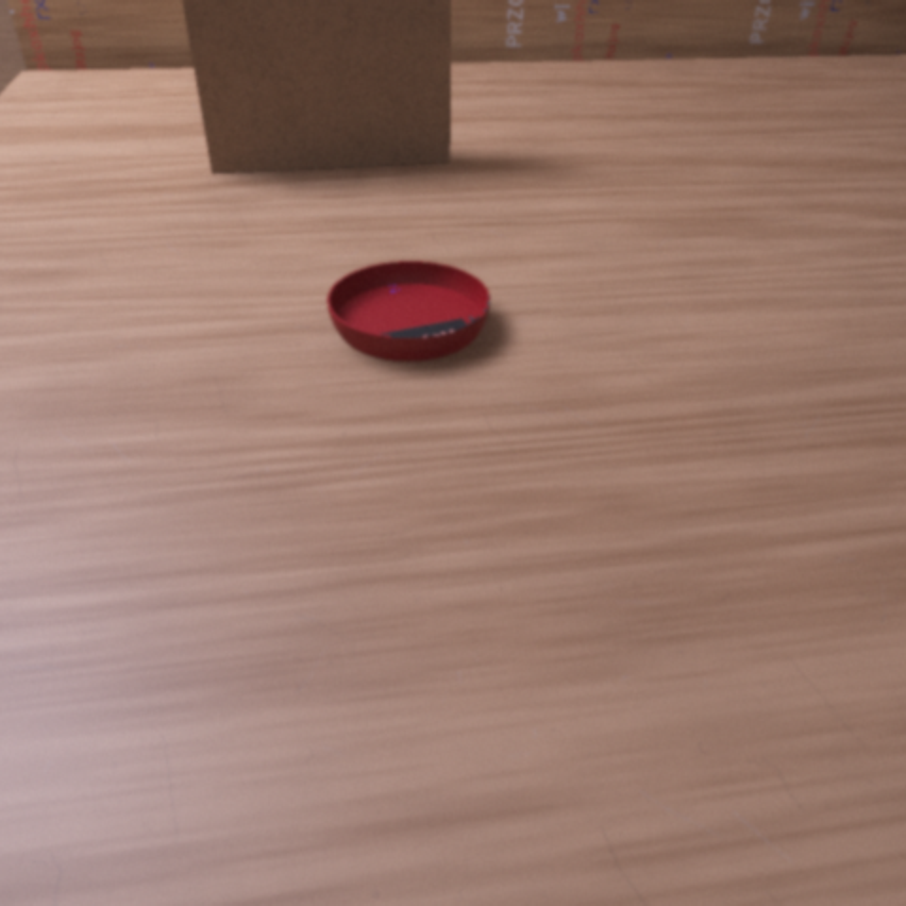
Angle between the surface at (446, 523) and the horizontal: 0°
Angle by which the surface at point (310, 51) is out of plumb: 0°
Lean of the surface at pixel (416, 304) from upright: 90°
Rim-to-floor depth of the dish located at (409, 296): 1.1 cm
